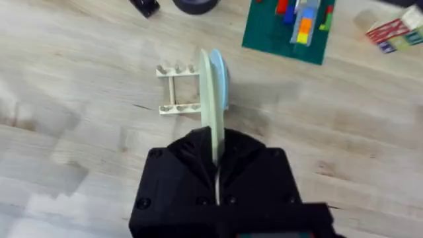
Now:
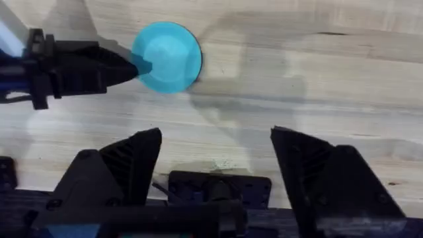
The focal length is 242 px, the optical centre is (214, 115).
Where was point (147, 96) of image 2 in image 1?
out of view
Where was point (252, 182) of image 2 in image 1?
out of view
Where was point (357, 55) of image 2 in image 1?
[347, 226]
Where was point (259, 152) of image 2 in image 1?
out of view
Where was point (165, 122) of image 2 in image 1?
out of view
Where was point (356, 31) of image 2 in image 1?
[346, 207]
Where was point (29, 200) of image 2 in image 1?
out of view
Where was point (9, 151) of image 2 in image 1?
out of view
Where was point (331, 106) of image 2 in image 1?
out of view
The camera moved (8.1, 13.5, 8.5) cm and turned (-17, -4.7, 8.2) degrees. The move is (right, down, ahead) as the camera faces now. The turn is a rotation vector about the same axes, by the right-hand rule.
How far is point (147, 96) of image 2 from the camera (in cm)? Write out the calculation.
Match in image 1: out of view, so can't triangulate
Estimated depth: about 42.3 cm
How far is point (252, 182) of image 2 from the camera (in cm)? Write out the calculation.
Match in image 1: out of view, so can't triangulate
Estimated depth: about 46.9 cm
